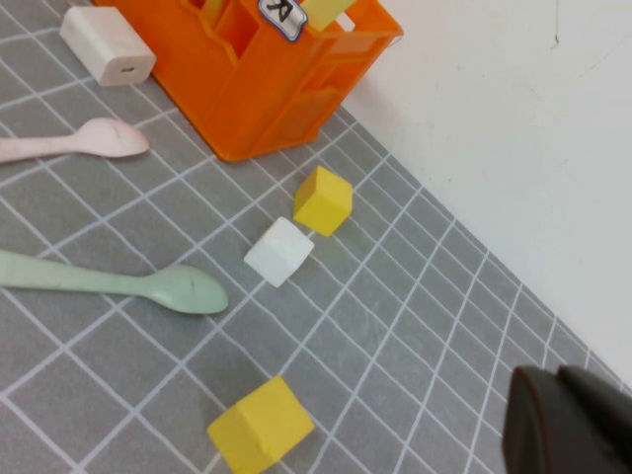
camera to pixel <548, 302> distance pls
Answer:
64.7cm.
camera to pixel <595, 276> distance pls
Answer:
61.4cm.
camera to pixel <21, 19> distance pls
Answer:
43.9cm.
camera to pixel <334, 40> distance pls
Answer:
41.1cm.
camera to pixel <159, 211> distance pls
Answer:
40.2cm.
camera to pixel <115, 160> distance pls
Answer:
40.6cm.
